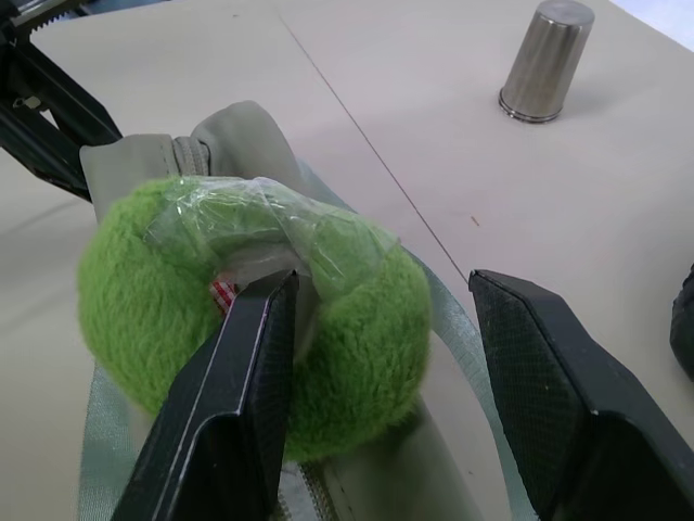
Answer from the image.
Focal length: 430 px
Q: Estimate the camera's range to the green plush keychain at <363, 337>. A rough figure will do. It may not be in the frame, in which case answer n/a.
A: approx. 90 millimeters
Q: How far does pixel <402, 474> lie from the point of view of this shot? A rough figure will do.
A: approx. 103 millimeters
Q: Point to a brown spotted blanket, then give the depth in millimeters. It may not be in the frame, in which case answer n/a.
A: n/a
